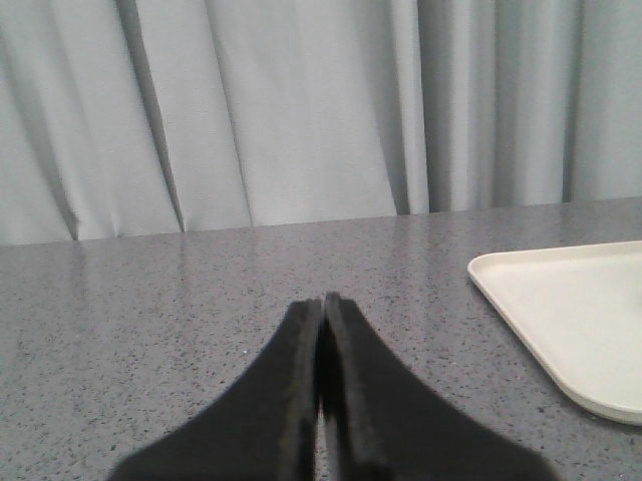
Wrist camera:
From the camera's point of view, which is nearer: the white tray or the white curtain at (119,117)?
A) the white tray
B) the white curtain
A
